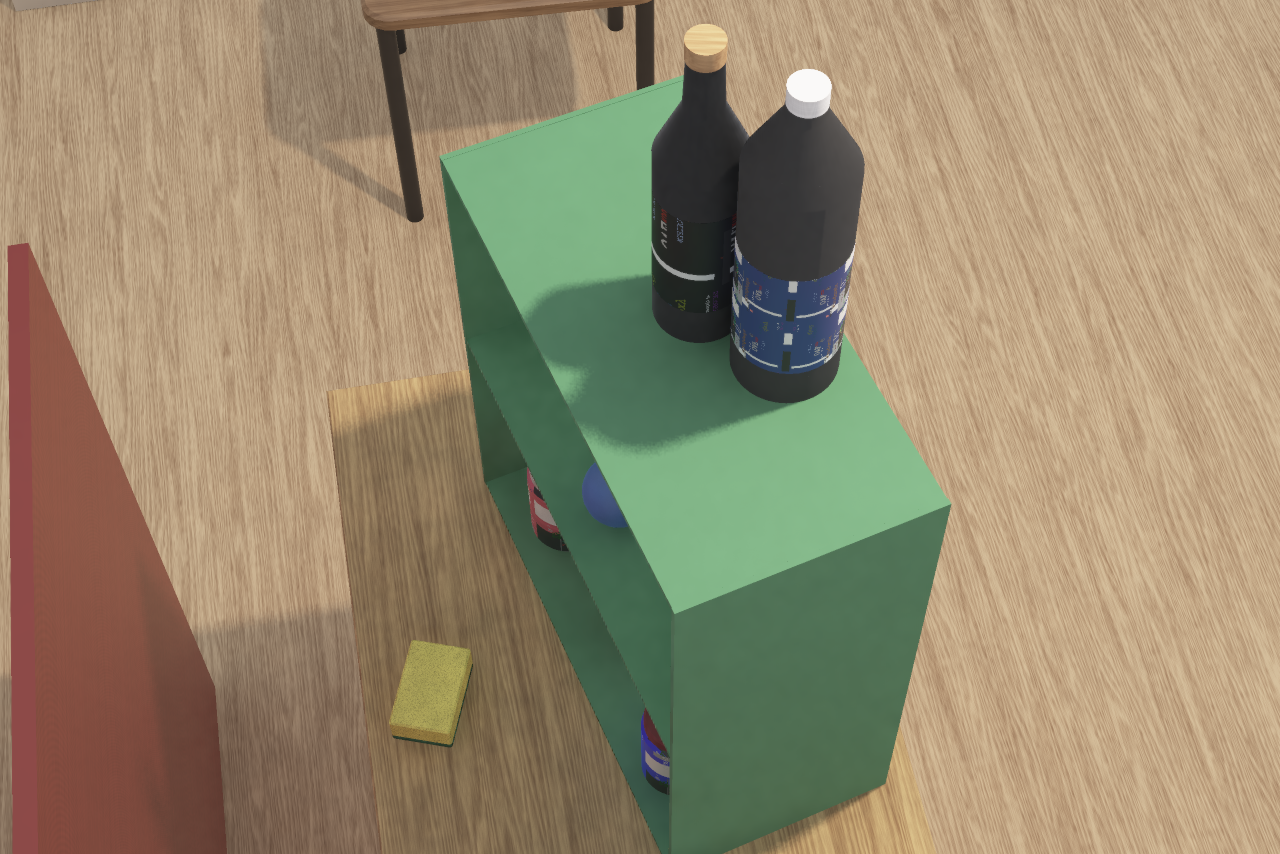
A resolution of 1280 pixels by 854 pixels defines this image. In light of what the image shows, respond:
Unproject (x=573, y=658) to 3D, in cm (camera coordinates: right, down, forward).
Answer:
(-6.8, 23.6, 200.5)

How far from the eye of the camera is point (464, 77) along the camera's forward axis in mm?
3378

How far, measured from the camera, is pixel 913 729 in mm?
2694

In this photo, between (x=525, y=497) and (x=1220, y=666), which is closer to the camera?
(x=525, y=497)

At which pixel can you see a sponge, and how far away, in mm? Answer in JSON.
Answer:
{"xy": [431, 693], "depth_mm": 1952}

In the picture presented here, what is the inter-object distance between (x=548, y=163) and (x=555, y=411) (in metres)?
0.272

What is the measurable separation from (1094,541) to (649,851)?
1.186m

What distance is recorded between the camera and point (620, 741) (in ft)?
6.408

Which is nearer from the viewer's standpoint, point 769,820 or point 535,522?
point 769,820

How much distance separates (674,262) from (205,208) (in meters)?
1.881

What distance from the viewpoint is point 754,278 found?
1.437 metres

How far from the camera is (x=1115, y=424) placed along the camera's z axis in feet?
9.743

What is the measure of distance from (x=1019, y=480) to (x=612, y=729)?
114.4cm

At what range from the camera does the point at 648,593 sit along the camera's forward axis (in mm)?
1750

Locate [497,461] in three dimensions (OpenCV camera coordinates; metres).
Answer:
(-0.152, 0.037, 2.100)

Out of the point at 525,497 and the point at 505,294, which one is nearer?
the point at 505,294

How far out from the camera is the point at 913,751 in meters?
2.676

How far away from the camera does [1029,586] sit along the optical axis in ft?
9.240
